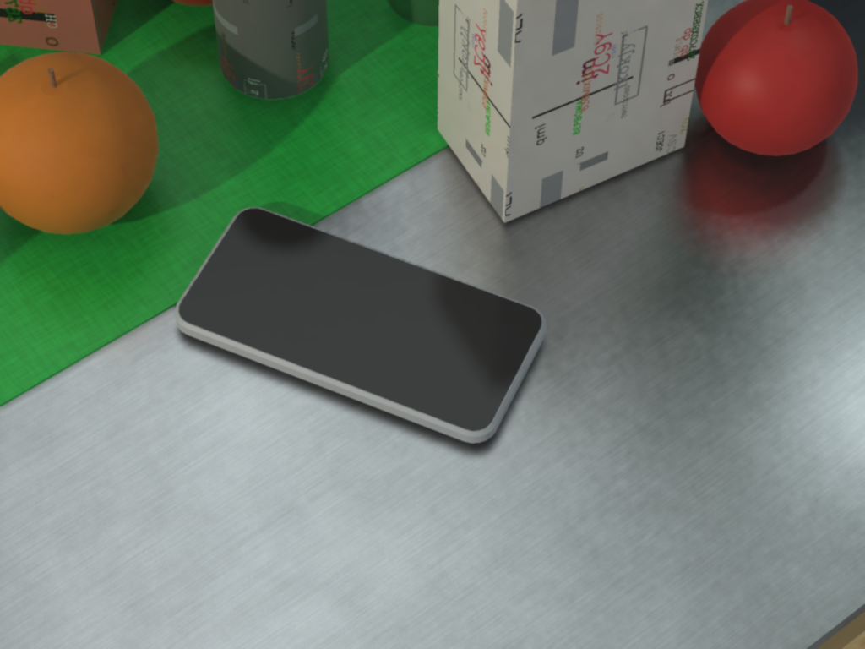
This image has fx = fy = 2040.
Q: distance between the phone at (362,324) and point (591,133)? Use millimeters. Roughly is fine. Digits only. 135
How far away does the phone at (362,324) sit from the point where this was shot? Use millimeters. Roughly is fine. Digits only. 890
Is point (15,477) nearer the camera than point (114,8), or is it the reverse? point (15,477)
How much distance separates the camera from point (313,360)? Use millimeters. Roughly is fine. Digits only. 879
